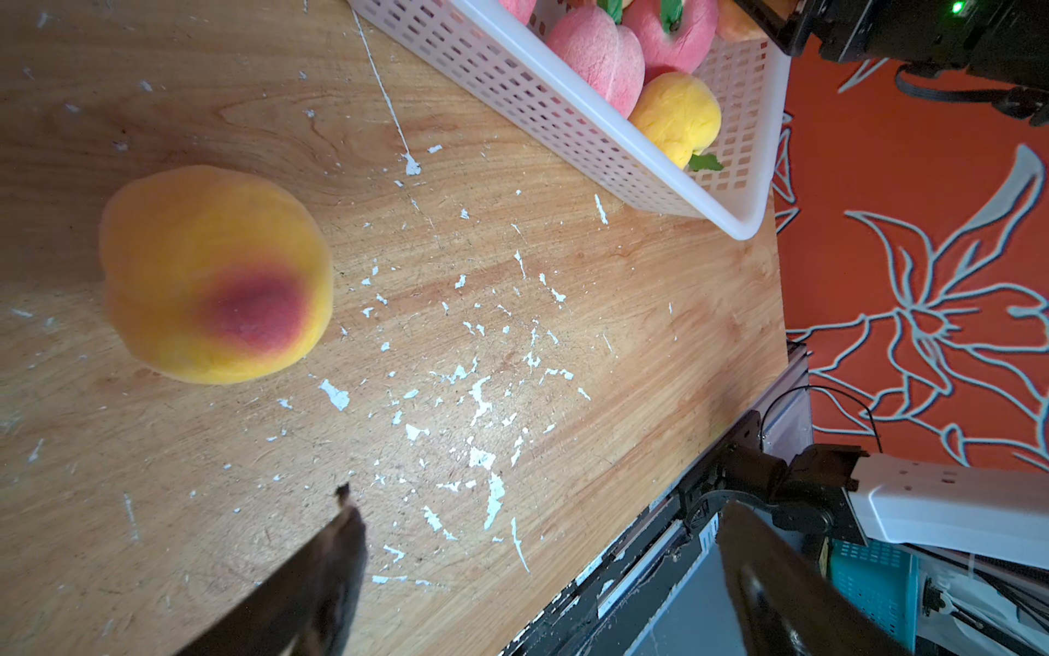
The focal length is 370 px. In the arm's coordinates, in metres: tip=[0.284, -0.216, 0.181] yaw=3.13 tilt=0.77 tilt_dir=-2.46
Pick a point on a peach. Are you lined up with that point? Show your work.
Peach: pixel (213, 249)
Where the gripper would land if lowered vertically: (372, 404)
Error right in the picture ≈ -0.068 m
Error up in the picture ≈ 0.072 m
Picture right, in the arm's axes = (cos(yaw), sin(yaw)) = (cos(3.13), sin(3.13)) = (-1.000, 0.012)
Picture up, in the arm's axes = (-sin(yaw), cos(yaw)) = (-0.012, -1.000)
Move = error right × picture right + error up × picture up = -0.068 × (-1.000, 0.012) + 0.072 × (-0.012, -1.000) = (0.067, -0.073) m
Goal = tip + move = (0.284, -0.216) + (0.067, -0.073) = (0.351, -0.289) m
Distance to move = √(0.067² + (-0.073)²) = 0.099 m
Lined up (within 0.02 m)? 0.099 ≥ 0.02, so no
